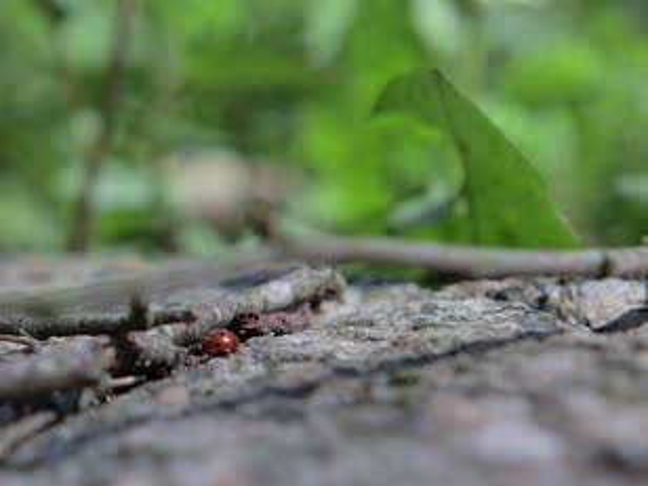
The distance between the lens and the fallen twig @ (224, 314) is 30 centimeters.
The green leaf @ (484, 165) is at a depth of 33 centimeters.
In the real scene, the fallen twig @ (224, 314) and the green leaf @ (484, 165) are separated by 7 centimeters, point to point.
